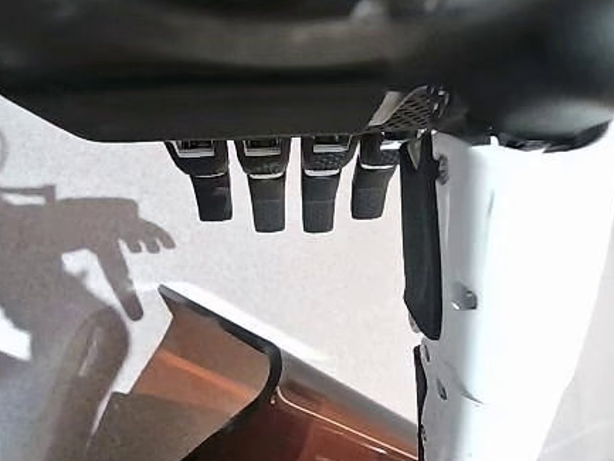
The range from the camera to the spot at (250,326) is 56.5 cm.
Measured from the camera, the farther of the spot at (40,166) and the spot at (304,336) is the spot at (304,336).
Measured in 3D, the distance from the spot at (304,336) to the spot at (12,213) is 36.7 cm.
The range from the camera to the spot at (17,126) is 45.0 cm.
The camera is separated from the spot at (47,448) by 42.4 cm.
